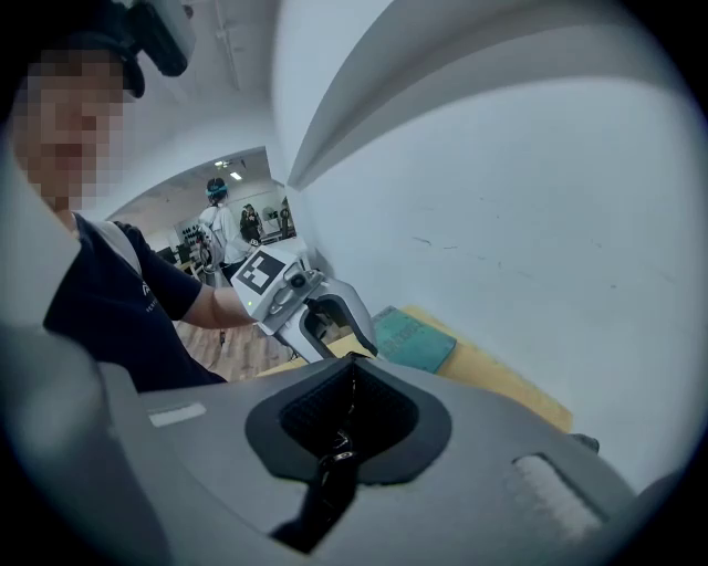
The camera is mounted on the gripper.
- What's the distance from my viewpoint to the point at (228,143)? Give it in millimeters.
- Roughly 1507 mm
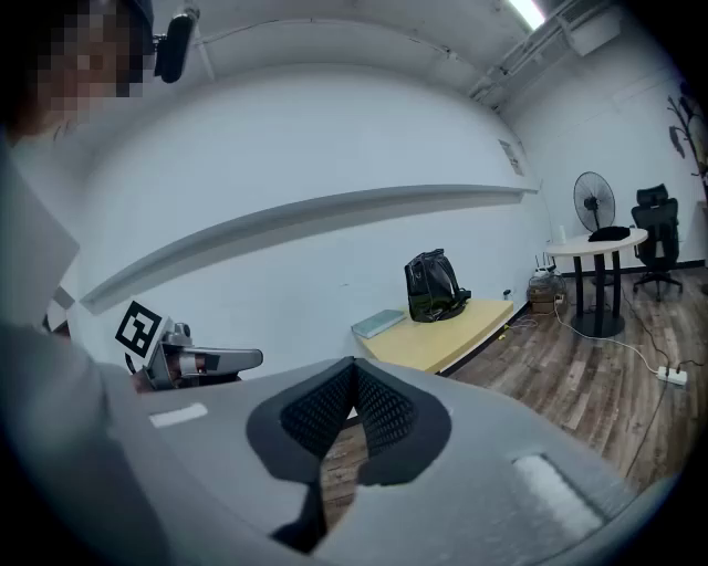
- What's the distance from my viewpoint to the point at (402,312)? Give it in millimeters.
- Roughly 837 mm
